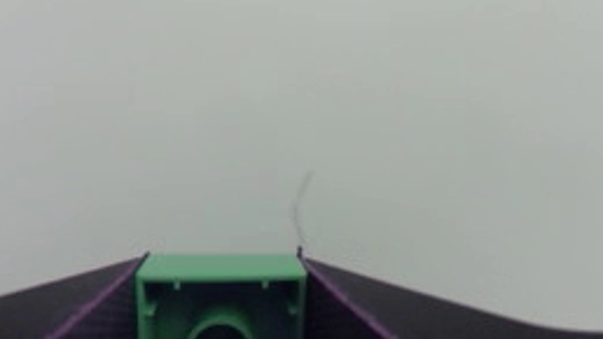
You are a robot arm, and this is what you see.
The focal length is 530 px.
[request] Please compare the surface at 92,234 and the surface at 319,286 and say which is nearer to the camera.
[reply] the surface at 319,286
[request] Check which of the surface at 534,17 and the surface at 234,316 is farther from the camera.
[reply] the surface at 534,17
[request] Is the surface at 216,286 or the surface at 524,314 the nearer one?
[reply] the surface at 216,286
